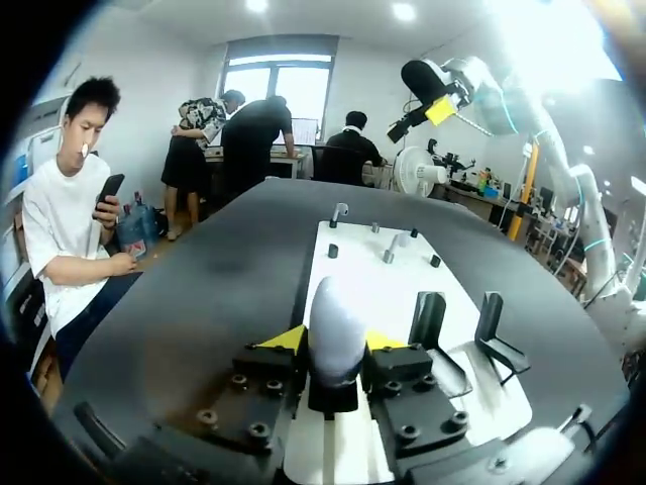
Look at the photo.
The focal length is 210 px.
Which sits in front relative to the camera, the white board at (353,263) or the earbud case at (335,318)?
the earbud case
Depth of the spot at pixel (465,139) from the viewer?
233.0cm
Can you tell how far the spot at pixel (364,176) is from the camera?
212.8cm
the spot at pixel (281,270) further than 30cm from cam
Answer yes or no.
no
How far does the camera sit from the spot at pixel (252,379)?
6.7cm
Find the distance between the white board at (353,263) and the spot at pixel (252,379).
16.2cm
